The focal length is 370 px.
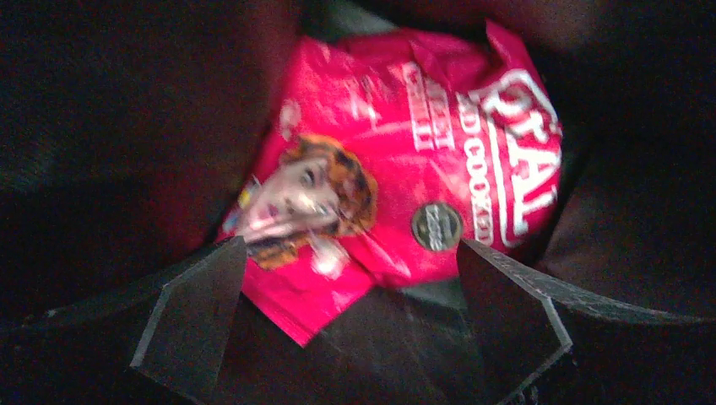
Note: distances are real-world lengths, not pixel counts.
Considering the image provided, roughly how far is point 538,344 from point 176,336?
89 mm

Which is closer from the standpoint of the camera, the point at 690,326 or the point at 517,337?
the point at 690,326

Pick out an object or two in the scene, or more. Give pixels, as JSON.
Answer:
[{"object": "pink-red packet", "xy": [405, 169]}]

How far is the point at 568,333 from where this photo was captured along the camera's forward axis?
0.07m

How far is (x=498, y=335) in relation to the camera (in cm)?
10.8

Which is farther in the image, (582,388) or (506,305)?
(506,305)

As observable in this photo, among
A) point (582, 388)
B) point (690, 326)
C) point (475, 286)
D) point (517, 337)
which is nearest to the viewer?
point (690, 326)

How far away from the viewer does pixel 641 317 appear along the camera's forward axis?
2.71 inches

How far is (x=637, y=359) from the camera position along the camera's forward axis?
5.5 centimetres

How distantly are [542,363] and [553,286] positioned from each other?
0.02 metres

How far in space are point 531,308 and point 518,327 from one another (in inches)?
0.42

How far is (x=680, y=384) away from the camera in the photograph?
0.05 metres

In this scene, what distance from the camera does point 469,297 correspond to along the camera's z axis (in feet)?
0.45

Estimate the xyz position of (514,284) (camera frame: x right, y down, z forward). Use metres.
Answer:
(0.042, 0.022, 0.098)

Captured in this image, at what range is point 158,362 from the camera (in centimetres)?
8.4

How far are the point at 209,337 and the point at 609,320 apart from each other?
106mm

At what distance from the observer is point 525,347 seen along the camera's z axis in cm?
9.2

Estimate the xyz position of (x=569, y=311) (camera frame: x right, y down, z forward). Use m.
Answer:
(0.044, 0.022, 0.075)
